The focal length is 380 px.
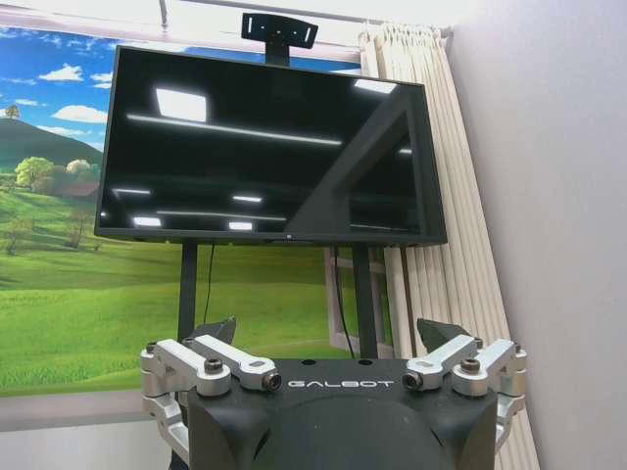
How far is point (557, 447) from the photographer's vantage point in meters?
1.04

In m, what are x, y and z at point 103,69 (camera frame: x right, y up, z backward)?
(-0.730, 0.603, -1.343)

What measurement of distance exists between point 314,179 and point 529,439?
0.96 meters

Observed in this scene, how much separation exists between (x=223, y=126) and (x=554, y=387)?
3.844 ft

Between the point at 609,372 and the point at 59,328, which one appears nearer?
the point at 609,372

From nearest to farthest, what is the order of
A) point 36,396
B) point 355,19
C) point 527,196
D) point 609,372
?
point 609,372 → point 36,396 → point 527,196 → point 355,19

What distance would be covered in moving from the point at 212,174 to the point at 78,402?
28.35 inches

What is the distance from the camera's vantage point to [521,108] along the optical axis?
1184mm

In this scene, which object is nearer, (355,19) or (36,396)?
(36,396)

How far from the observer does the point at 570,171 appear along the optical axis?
101.2 centimetres

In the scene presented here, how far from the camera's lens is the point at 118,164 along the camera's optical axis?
0.97 metres

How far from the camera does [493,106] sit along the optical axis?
130.6cm

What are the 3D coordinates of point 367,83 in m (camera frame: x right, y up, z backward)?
(0.189, 0.498, -1.225)

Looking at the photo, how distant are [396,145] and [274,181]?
0.41m

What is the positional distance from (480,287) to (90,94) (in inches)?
57.10

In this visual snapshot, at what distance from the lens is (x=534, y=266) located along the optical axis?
1.12 metres

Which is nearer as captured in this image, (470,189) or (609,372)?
(609,372)

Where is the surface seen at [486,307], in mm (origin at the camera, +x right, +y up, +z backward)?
(549, -216, -1179)

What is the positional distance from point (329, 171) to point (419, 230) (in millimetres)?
314

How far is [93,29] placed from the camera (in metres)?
1.38

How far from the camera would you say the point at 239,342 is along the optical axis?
115.3cm

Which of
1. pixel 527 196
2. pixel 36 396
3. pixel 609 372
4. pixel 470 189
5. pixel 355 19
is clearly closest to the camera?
pixel 609 372

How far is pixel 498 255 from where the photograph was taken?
1267mm
